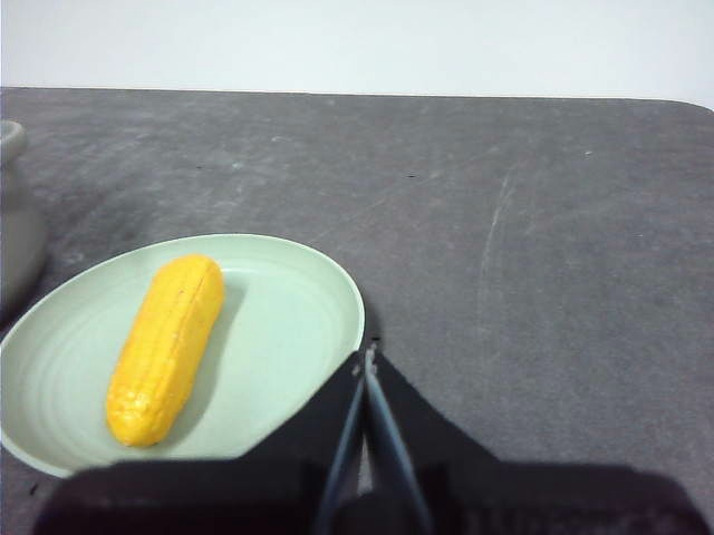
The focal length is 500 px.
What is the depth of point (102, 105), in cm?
74.0
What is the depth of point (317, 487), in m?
0.067
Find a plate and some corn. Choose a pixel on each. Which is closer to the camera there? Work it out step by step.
Plate: pixel (288, 326), depth ≈ 31.8 cm
Corn: pixel (154, 372), depth ≈ 24.3 cm
Depths: 24.3 < 31.8
Closer to the camera: corn
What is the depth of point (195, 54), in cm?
76.4
